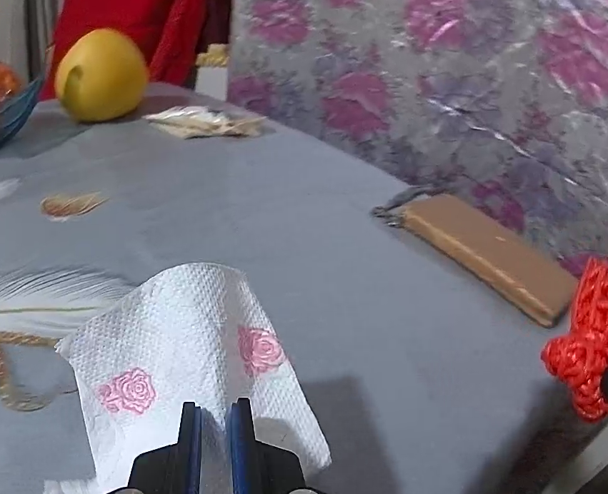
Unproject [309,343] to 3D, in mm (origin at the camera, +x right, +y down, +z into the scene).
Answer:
(4, 56, 255)

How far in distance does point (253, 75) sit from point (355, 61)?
0.201 meters

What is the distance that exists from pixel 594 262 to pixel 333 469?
0.165m

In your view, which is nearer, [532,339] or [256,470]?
[256,470]

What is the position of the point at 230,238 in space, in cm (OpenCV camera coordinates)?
(-5.6, -0.7, 33.7)

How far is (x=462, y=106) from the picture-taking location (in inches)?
21.06

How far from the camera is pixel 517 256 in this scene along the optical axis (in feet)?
1.157

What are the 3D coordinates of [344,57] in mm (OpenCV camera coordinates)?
(71, -291, 633)

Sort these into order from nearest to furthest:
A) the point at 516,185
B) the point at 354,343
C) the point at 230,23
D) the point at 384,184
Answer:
the point at 354,343 < the point at 384,184 < the point at 516,185 < the point at 230,23

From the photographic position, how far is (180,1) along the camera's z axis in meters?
0.839

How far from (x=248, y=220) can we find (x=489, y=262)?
20.2 centimetres

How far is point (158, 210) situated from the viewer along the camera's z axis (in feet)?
1.170

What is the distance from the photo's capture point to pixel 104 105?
0.518 metres

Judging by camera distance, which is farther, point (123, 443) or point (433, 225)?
point (433, 225)

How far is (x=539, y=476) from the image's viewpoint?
1.786 ft

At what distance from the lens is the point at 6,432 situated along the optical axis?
163 millimetres

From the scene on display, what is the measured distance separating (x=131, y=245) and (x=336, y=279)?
0.153 m

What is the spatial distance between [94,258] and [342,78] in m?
0.498

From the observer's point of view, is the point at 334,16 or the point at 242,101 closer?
the point at 334,16

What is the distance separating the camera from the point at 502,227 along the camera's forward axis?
0.394 metres

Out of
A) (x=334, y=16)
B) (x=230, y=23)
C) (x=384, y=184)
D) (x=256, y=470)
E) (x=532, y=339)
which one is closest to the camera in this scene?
(x=256, y=470)

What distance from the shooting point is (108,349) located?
0.130 m

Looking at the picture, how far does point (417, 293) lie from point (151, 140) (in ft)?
1.174
